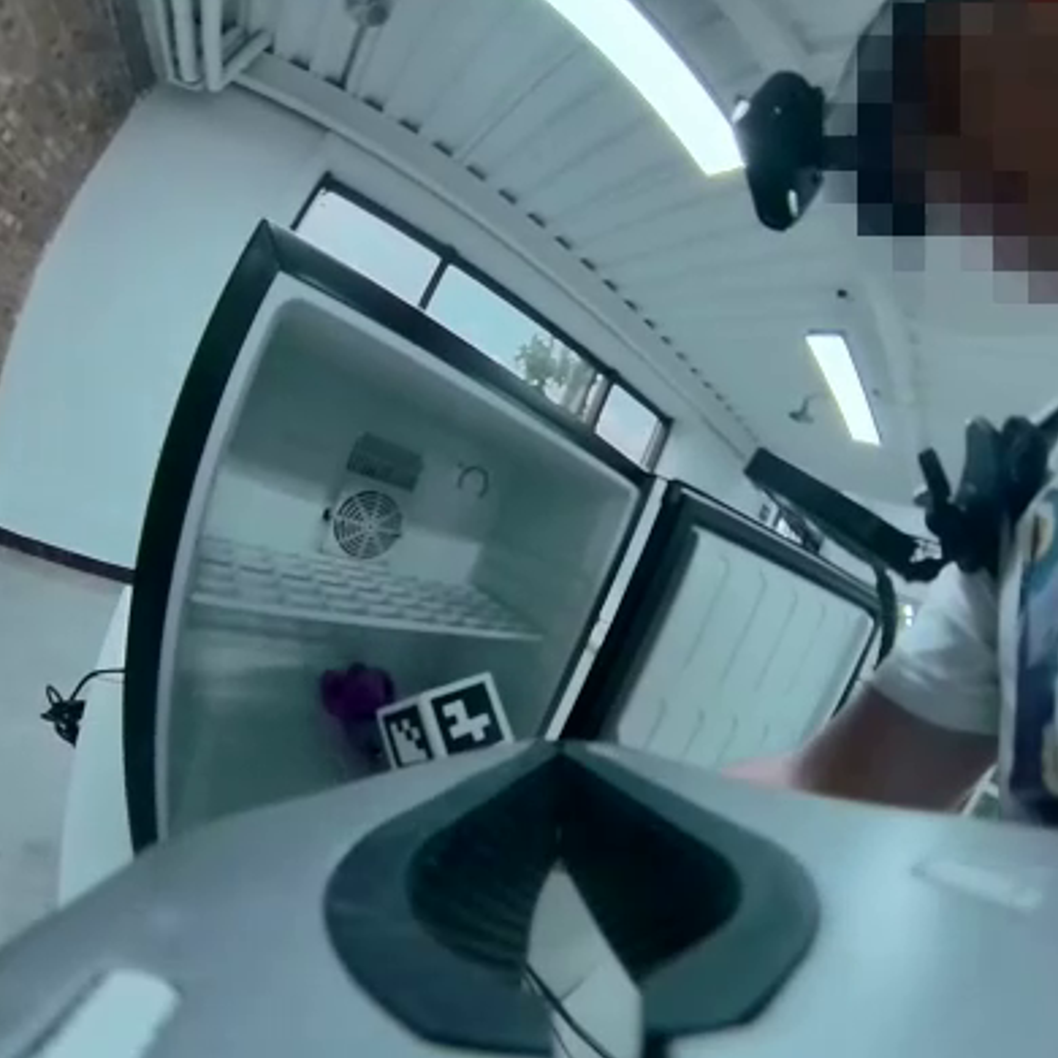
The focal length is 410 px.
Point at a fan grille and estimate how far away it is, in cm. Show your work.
Pixel: (370, 519)
Edge pixels: (342, 501), (390, 549)
Span in pixels = √((390 - 342)² + (549 - 501)²) = 68 px
Real span ≈ 7.5 cm
Depth = focal length × real span / span in pixels = 410 × 7.5 / 68 = 45.2 cm
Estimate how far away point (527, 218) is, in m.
2.077
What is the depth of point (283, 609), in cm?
25.4
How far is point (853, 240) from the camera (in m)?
1.098
